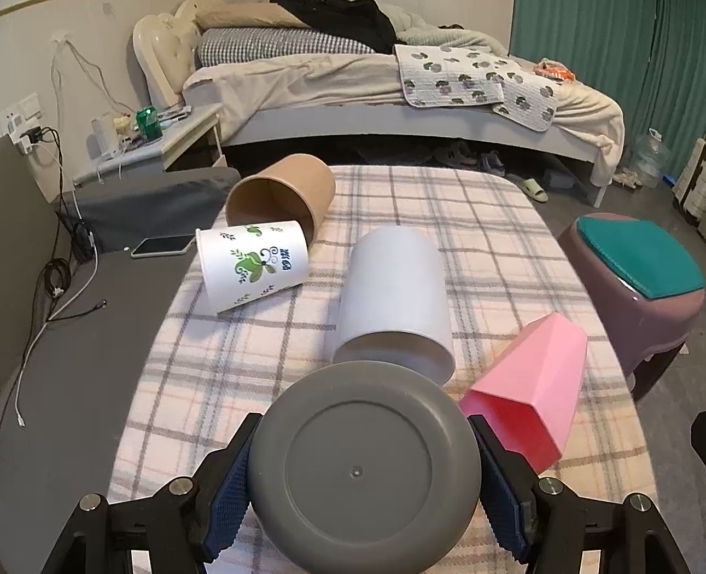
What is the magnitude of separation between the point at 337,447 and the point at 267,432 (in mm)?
21

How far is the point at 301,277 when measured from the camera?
0.875ft

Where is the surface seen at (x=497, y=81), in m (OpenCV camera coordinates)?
(0.556, -0.841, 1.074)

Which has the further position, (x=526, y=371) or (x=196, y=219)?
(x=196, y=219)

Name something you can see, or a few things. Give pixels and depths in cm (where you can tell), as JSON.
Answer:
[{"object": "brown paper cup", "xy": [285, 188]}, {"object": "grey sofa", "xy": [77, 341], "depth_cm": 50.4}, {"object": "white cup", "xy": [394, 297], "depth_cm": 18.1}, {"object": "pink faceted cup", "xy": [534, 385], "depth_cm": 14.1}, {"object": "grey cup", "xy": [364, 475], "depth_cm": 7.6}, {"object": "teal cushion", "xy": [640, 287], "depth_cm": 34.6}]

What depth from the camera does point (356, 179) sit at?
0.432 meters

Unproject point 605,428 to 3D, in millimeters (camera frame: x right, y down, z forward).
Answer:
(183, 96, 177)

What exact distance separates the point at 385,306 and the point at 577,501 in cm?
13.3

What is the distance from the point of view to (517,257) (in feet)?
1.023

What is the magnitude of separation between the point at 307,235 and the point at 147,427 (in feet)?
0.674

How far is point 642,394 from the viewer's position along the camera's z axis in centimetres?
52.8

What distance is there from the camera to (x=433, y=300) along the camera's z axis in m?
0.190

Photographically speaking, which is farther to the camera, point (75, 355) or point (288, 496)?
point (75, 355)

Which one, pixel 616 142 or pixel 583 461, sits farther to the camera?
pixel 616 142

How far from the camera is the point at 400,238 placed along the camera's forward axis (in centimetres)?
22.3

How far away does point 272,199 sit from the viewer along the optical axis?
11.78 inches

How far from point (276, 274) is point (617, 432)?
286 millimetres

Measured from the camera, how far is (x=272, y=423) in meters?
0.087
